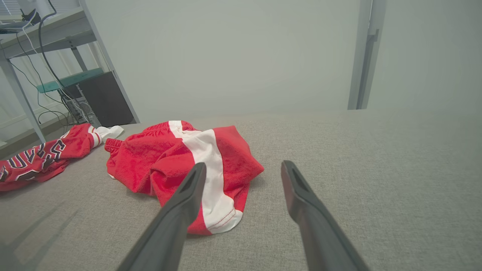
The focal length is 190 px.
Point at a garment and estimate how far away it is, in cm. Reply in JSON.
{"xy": [39, 163], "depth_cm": 33.0}
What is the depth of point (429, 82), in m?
0.568
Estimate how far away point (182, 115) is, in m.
0.849
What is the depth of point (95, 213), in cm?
25.1
